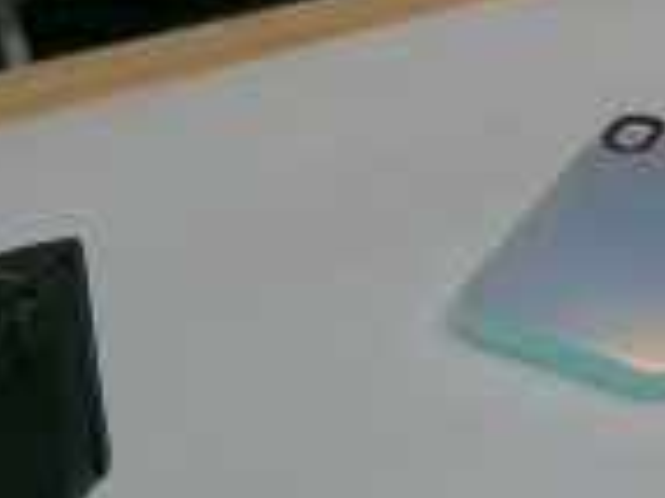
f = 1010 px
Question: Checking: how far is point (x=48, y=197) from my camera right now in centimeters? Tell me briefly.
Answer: Along the camera's viewing axis, point (x=48, y=197) is 38.0 cm out.

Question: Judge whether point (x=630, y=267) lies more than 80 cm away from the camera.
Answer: No

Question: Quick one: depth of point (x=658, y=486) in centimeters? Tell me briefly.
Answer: Seen from the camera, point (x=658, y=486) lies at a depth of 24.5 cm.

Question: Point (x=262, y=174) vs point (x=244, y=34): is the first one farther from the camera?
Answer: No

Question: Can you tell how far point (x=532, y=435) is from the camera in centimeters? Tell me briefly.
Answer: Point (x=532, y=435) is at a depth of 26.4 cm.

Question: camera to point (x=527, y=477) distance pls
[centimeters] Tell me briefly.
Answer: The camera sees point (x=527, y=477) at a depth of 25.2 cm.

